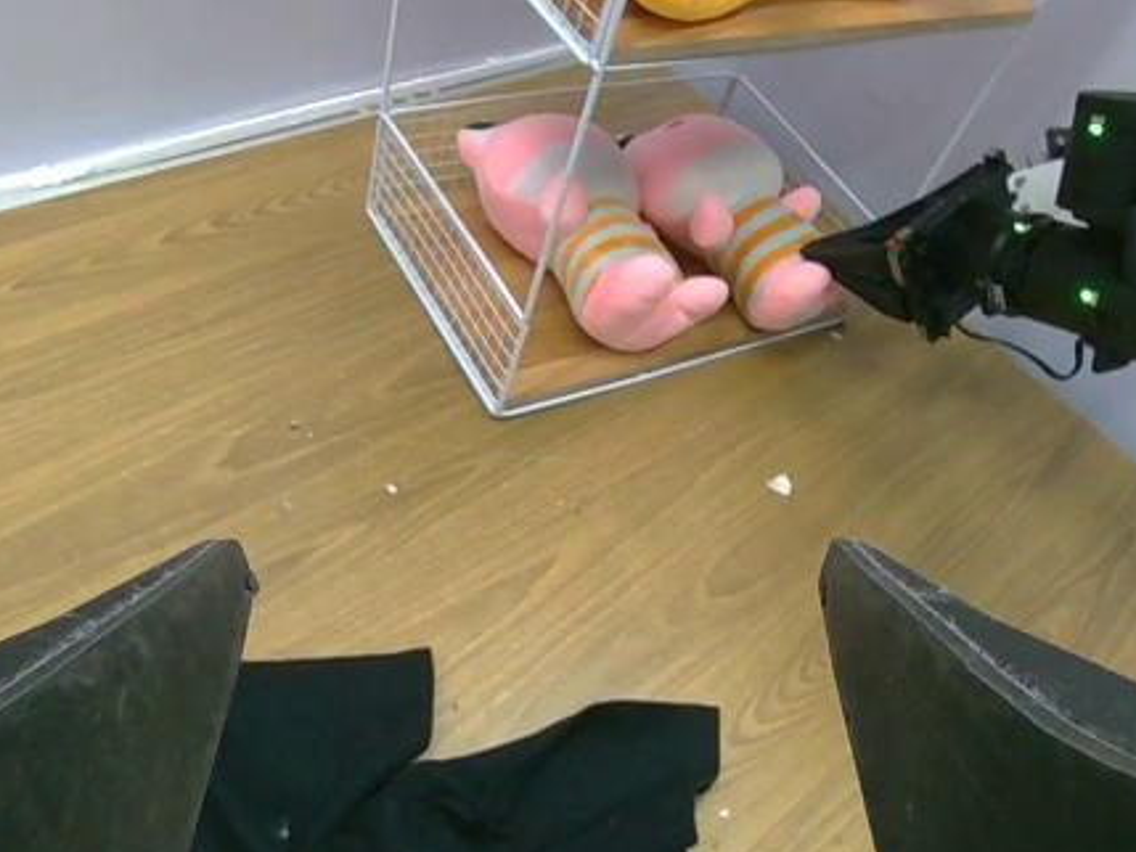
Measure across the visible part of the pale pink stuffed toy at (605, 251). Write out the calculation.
True size: about 17.1 cm
Endpoints: (506, 123), (671, 336)
Apparent size = sqrt((671 - 506)^2 + (336 - 123)^2) = 269 px
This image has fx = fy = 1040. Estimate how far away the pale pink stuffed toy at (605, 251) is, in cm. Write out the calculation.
Depth = focal length * true size / apparent size = 1040 * 17.1 / 269 = 66.1 cm
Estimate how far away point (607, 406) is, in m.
0.657
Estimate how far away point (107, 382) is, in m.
0.574
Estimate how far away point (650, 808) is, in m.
0.474
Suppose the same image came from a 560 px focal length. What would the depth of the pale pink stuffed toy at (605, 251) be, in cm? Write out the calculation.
Depth = focal length * true size / apparent size = 560 * 17.1 / 269 = 35.6 cm
